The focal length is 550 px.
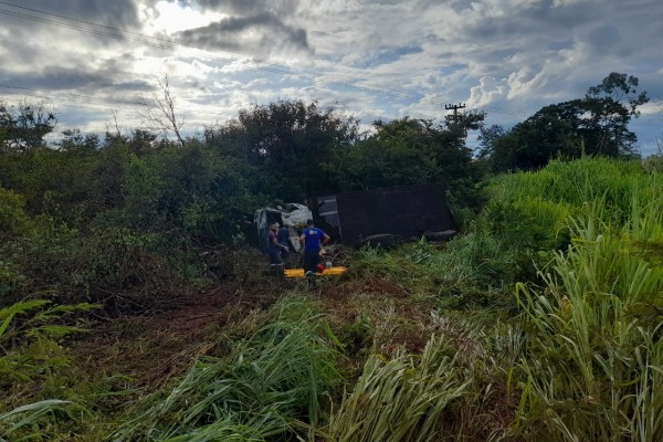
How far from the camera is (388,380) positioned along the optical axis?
9.55 ft

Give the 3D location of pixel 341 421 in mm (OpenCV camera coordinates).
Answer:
(52, 1000, 2746)

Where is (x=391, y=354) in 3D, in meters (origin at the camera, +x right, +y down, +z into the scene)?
(0.38, 0.84, 3.49)

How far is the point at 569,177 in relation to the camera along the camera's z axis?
10.8 meters

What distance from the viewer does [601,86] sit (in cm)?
3139

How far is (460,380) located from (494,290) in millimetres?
2912

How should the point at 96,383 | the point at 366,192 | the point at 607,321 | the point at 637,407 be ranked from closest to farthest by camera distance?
1. the point at 637,407
2. the point at 607,321
3. the point at 96,383
4. the point at 366,192

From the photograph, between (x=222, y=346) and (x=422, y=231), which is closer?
(x=222, y=346)

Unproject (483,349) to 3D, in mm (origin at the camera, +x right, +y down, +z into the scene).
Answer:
(1002, 849, 3629)

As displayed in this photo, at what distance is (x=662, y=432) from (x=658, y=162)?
5448 mm

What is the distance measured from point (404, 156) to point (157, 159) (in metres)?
7.84

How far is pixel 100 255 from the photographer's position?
7.11m

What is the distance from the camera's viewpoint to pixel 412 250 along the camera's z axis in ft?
33.2

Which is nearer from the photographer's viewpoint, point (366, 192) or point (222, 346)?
point (222, 346)

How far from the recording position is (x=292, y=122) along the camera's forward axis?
61.0 feet

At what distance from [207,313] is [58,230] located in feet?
13.3

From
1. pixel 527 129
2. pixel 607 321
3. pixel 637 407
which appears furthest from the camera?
pixel 527 129

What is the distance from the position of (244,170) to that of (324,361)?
1233 centimetres

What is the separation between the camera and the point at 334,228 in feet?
41.3

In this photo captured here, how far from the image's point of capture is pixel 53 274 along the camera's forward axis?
6816 mm

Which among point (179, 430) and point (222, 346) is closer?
point (179, 430)

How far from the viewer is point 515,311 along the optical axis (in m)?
4.64

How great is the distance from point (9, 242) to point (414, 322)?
5.95 m
